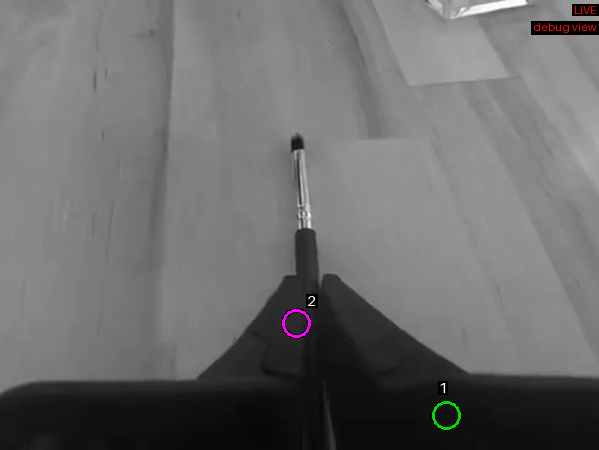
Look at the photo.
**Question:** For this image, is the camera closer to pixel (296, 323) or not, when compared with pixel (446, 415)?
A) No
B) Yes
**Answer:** A

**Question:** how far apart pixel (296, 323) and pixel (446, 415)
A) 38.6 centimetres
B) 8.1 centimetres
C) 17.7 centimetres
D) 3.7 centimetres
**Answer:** D

